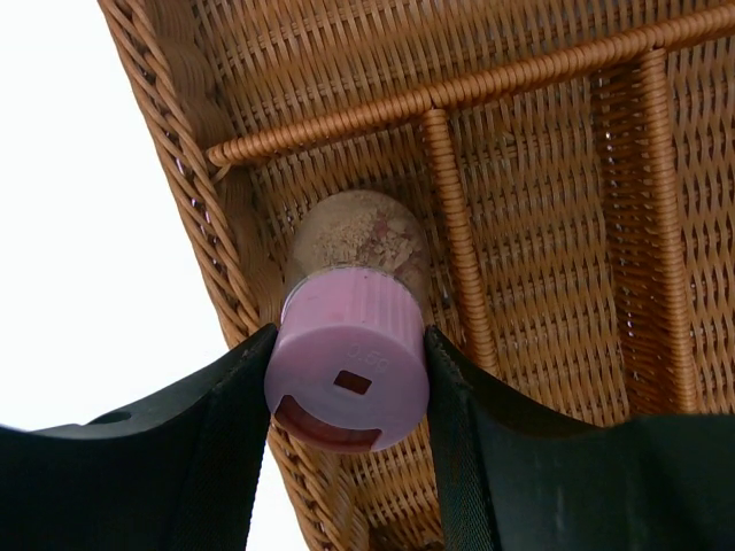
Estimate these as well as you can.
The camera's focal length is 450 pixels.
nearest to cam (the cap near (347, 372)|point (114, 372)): The cap near (347, 372).
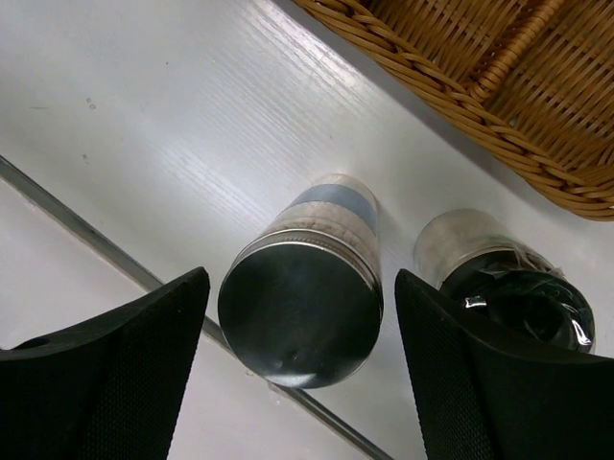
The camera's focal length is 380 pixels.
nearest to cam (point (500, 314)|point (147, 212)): Point (500, 314).
